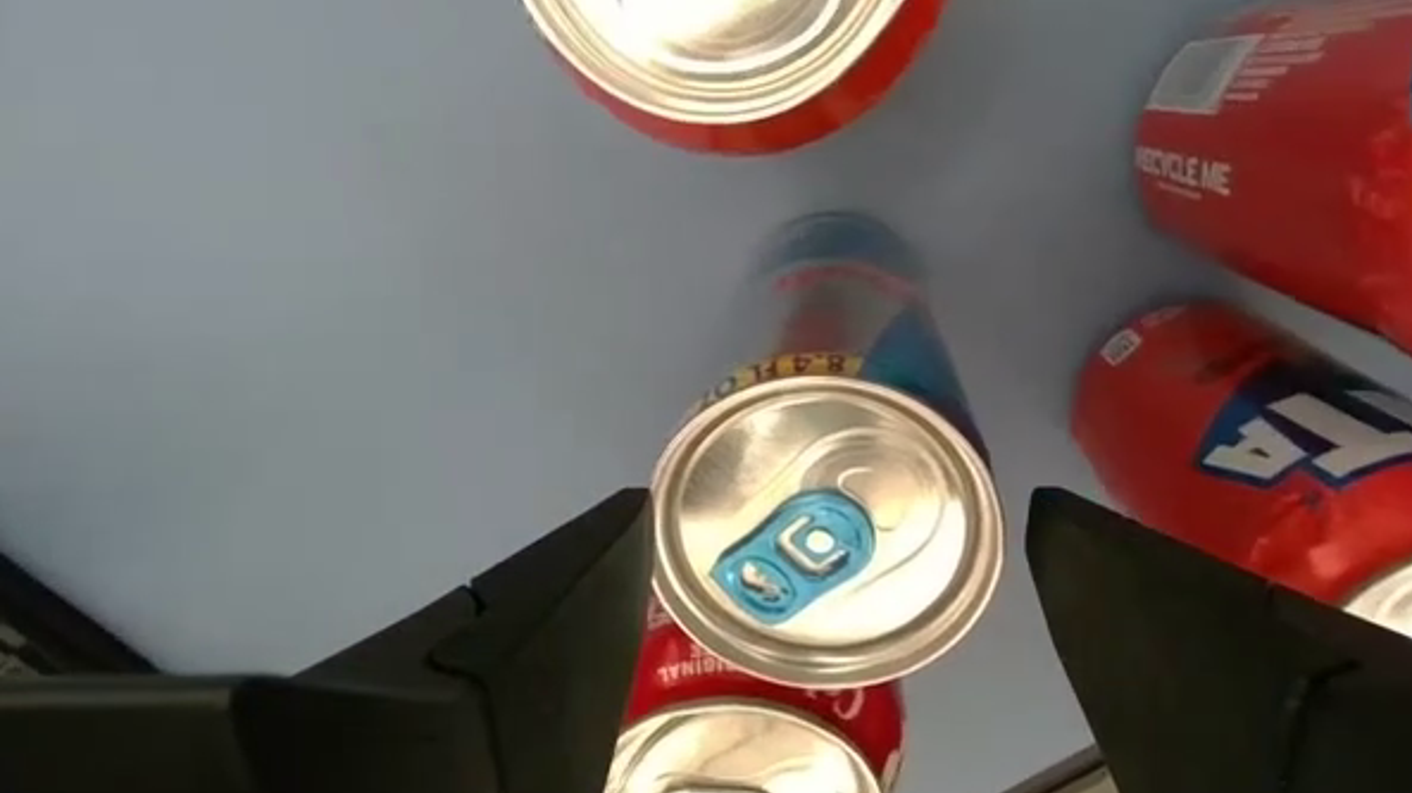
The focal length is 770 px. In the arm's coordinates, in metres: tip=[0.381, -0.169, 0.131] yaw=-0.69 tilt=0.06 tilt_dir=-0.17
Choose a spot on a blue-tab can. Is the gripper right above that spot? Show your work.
Blue-tab can: at (825, 553)
Where the gripper would land: (840, 522)
Offset right in the image ≈ -0.002 m
Offset up in the image ≈ -0.005 m
Image right, in the arm's axes = (cos(yaw), sin(yaw)) = (cos(-0.69), sin(-0.69)) = (0.771, -0.637)
Image up, in the arm's axes = (-sin(yaw), cos(yaw)) = (0.637, 0.771)
Move = offset right × image right + offset up × image up = -0.002 × (0.771, -0.637) + (-0.005) × (0.637, 0.771) = (-0.005, -0.003) m
Target = tip + move = (0.381, -0.169) + (-0.005, -0.003) = (0.376, -0.172) m
Distance to move = √((-0.005)² + (-0.003)²) = 0.006 m
Lined up (within 0.02 m)? 0.006 < 0.02, so yes
